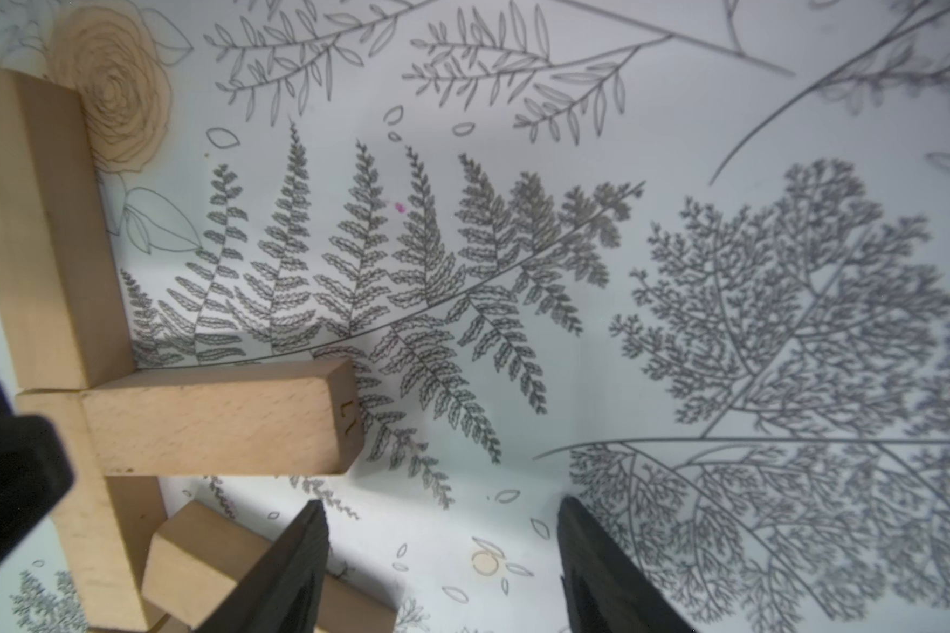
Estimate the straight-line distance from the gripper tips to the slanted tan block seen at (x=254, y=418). 2.1 inches
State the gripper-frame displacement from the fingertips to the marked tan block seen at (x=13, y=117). left: 4.1 inches, then up: 3.5 inches, then forward: 1.4 inches
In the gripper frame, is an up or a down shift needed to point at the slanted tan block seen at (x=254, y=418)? up
